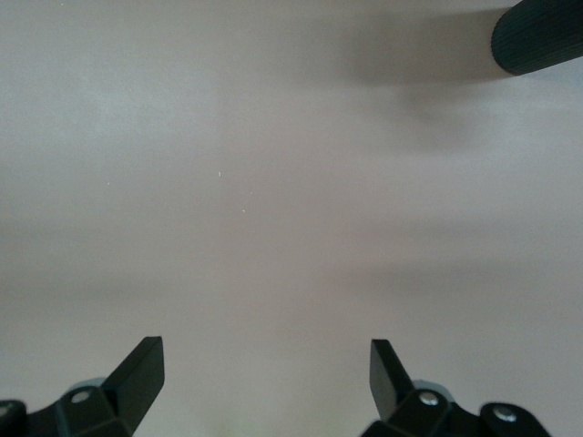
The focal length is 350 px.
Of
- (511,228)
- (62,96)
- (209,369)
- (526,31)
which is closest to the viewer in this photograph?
(526,31)

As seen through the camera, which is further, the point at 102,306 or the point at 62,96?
the point at 102,306

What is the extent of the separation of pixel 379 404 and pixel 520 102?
22.14 inches

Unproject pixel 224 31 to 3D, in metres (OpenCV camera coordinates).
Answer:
(-0.100, -0.273, 0.506)

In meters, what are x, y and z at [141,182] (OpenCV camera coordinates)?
(-0.237, -0.058, 0.546)

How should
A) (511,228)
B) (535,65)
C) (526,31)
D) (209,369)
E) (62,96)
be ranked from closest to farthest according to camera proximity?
(526,31) < (535,65) < (62,96) < (511,228) < (209,369)

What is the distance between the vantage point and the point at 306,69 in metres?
0.517

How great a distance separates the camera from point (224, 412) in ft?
2.059

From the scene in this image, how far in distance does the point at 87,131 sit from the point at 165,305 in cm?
29.9

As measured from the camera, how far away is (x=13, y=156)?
536 millimetres

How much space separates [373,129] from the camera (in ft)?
1.754

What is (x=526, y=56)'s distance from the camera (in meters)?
0.454

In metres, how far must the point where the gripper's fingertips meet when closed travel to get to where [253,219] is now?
0.403

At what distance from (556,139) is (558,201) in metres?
0.099

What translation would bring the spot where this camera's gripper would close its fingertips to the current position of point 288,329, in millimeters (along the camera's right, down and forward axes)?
(1, 125, 433)

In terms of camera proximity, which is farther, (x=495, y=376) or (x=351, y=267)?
(x=495, y=376)

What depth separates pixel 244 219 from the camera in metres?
0.559

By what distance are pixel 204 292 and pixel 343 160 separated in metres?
0.311

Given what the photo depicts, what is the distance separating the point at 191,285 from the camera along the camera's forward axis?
0.580 meters

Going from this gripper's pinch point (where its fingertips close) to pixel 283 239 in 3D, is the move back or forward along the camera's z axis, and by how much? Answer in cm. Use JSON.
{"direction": "forward", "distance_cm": 40.2}

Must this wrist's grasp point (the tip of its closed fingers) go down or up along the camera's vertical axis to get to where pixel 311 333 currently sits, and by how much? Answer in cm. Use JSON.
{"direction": "down", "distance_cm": 13.4}

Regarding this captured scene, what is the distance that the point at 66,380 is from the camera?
61.1 centimetres

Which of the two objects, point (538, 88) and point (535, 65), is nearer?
point (535, 65)

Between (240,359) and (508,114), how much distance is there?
1.925ft

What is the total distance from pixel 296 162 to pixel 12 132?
433mm

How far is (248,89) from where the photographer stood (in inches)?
20.53

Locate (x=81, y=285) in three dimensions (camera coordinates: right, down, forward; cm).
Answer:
(-35.1, 10.8, 57.8)
